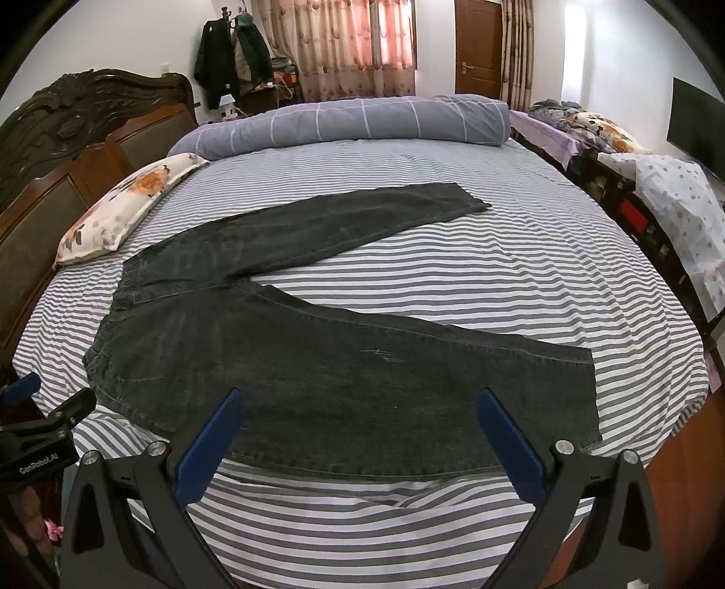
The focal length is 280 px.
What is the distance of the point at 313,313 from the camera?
0.379 meters

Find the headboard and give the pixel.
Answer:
(67, 150)

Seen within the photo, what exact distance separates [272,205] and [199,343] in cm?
37.8

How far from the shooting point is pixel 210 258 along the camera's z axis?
47.3 centimetres

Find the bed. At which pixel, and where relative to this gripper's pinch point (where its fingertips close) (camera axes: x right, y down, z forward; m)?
(522, 281), offset (0.258, -0.075, 0.266)

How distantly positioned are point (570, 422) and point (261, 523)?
361 mm

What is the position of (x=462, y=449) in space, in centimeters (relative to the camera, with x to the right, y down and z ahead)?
(10.6, 15.0, 24.9)

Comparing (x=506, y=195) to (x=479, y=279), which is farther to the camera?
(x=506, y=195)

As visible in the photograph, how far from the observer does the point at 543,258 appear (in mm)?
434

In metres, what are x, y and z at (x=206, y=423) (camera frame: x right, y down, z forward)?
(-0.053, 0.040, 0.078)

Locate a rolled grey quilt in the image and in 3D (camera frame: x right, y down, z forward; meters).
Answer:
(344, 121), at (-0.068, -0.731, 0.929)

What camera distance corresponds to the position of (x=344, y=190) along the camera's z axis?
0.621 m

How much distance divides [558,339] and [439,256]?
0.760ft

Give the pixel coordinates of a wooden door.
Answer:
(477,50)

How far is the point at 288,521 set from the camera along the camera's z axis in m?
0.200

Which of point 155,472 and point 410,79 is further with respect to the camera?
point 410,79

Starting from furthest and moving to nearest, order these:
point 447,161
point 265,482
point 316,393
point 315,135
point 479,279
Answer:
1. point 315,135
2. point 447,161
3. point 479,279
4. point 316,393
5. point 265,482

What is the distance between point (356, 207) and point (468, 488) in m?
0.526

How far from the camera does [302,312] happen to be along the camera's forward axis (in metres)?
0.381

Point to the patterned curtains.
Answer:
(335,46)

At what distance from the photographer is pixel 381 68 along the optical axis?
2.432m

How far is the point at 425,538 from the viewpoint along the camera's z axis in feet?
0.571

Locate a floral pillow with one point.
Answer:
[123, 208]
